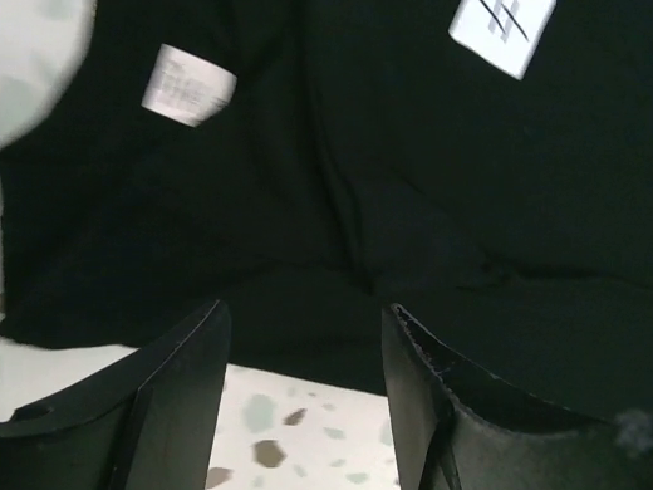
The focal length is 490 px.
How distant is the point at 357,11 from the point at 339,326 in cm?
16.2

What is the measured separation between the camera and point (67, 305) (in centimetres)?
22.7

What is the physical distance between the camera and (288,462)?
289 millimetres

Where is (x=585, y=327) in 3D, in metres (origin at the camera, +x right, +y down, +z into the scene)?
(0.175, 0.055, 0.328)

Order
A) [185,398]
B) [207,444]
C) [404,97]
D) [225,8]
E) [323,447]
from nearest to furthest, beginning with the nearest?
1. [185,398]
2. [207,444]
3. [225,8]
4. [404,97]
5. [323,447]

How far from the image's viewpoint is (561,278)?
31.1cm

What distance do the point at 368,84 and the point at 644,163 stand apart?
0.197 metres

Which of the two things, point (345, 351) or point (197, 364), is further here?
point (345, 351)

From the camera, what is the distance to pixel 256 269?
0.824 feet

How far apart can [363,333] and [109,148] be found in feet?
0.531

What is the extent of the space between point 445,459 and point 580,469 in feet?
0.110

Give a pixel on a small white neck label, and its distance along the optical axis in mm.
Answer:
(188, 84), 219 mm

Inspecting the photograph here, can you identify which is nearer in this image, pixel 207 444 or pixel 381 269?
pixel 207 444

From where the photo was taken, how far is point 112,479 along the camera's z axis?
0.220 feet

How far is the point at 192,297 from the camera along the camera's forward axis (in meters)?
0.246

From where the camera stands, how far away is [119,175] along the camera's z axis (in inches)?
8.70

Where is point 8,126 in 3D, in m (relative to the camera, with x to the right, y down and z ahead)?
(-0.135, -0.050, 0.205)

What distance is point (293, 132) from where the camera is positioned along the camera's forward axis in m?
0.238
